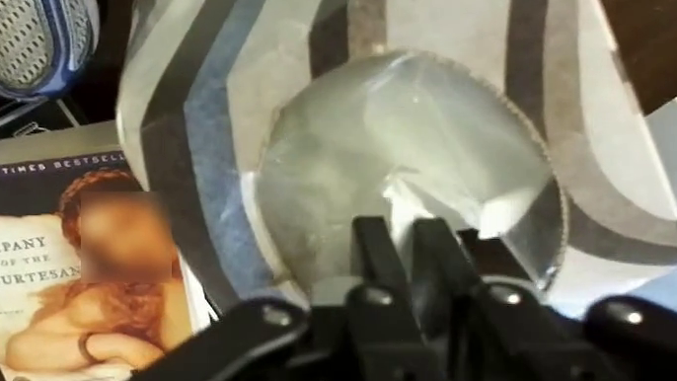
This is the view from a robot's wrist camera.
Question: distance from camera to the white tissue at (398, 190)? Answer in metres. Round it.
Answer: Depth: 0.17 metres.

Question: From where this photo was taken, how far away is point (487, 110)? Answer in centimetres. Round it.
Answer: It's 16 centimetres away.

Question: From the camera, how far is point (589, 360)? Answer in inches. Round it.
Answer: About 4 inches from the camera.

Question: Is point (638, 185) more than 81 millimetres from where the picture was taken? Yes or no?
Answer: yes

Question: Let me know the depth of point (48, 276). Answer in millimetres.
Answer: The camera is 404 millimetres from point (48, 276).

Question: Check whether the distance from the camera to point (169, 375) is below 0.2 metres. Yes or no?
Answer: yes

